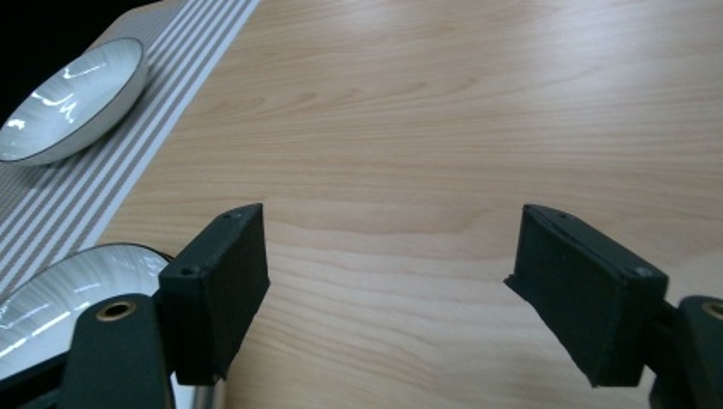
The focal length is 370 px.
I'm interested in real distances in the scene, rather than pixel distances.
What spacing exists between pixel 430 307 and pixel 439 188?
0.064 m

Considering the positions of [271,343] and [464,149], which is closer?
[271,343]

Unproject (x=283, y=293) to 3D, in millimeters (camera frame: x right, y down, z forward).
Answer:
(-40, 47, 193)

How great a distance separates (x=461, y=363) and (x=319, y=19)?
0.316 metres

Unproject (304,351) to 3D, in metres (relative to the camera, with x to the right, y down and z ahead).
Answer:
(-0.026, 0.069, 0.172)

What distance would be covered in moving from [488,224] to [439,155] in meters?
0.052

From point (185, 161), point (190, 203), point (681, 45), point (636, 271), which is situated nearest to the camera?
point (636, 271)

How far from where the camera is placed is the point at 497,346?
14.6cm

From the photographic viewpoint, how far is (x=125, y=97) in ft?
1.129

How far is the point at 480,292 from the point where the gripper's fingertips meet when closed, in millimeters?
71

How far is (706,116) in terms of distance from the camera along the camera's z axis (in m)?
0.167

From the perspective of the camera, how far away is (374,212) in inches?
7.96

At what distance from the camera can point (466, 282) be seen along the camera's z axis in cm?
16.4

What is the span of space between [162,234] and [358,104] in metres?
0.161

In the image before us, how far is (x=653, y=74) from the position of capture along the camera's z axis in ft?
0.618

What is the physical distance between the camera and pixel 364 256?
18.9cm

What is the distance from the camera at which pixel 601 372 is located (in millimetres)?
68

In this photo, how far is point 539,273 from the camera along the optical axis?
0.086m

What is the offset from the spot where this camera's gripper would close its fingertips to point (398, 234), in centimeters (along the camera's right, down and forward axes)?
(1.0, 0.9, 7.7)

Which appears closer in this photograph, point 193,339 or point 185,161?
point 193,339

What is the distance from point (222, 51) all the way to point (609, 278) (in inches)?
15.78

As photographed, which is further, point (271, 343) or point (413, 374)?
point (271, 343)

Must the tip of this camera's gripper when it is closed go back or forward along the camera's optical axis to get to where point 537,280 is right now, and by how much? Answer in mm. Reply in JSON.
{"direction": "back", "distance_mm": 26}

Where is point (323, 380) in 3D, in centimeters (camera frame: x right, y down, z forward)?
(-1.7, 7.8, 16.2)

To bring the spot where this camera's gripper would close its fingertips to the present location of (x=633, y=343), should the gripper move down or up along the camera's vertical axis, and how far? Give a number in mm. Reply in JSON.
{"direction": "down", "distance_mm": 18}

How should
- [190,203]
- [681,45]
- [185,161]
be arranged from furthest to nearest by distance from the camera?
1. [185,161]
2. [190,203]
3. [681,45]

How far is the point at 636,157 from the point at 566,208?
4.0 centimetres
